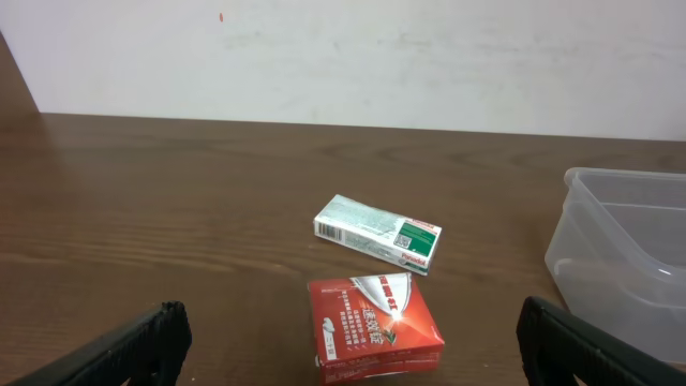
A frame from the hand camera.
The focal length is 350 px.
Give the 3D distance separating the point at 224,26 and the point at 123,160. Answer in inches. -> 9.6 in
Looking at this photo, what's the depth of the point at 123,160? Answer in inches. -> 19.2 in
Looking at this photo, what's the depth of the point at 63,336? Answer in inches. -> 10.3 in
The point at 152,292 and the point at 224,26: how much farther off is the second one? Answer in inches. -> 8.7 in
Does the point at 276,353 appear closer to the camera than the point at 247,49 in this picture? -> yep
